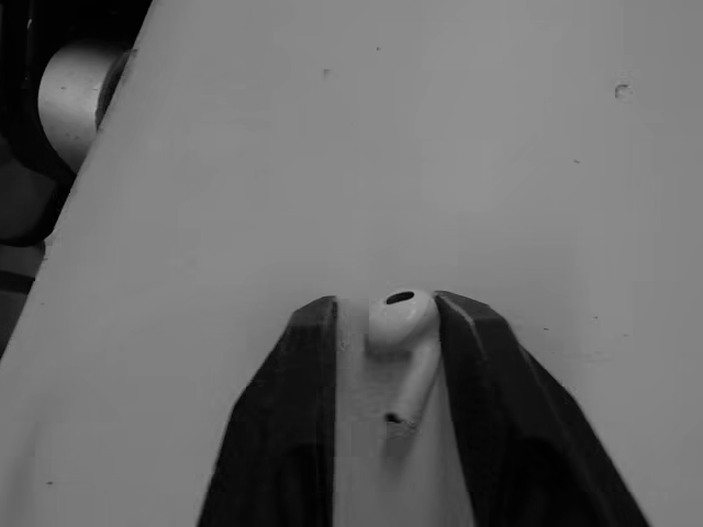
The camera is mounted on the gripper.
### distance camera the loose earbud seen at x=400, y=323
9.2 centimetres

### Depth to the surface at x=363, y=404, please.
9.5 centimetres

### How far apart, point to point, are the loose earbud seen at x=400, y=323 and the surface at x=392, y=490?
3.6 centimetres

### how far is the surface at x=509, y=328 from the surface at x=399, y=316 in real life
2.5 centimetres

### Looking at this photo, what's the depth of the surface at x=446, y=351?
8.8 centimetres

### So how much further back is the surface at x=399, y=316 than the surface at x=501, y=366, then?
2.5 centimetres

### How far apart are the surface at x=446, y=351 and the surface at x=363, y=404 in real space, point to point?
2.2 centimetres

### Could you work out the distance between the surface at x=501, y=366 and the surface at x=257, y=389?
4.0 centimetres

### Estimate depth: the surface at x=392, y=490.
9.1 centimetres

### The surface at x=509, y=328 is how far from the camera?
7.5 centimetres

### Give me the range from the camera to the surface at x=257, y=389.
7.0 centimetres

